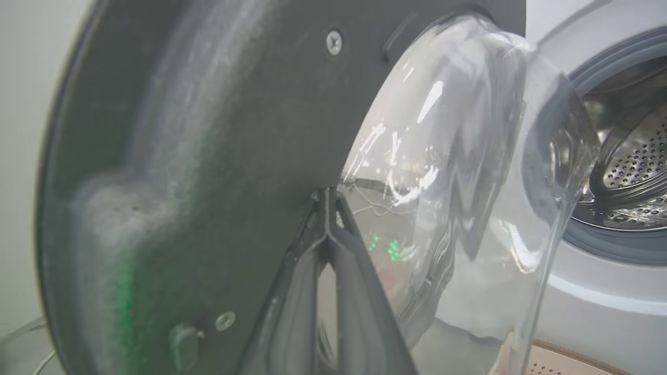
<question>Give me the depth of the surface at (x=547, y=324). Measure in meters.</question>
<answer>0.469m</answer>
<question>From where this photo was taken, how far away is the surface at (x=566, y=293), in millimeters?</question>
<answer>431mm</answer>
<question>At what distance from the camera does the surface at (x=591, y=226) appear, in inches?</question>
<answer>16.3in</answer>
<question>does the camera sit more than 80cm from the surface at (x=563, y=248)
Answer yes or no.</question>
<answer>No</answer>
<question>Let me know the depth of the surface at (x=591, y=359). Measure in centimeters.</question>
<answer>43.8cm</answer>
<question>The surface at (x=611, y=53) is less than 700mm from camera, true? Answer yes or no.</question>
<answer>Yes</answer>
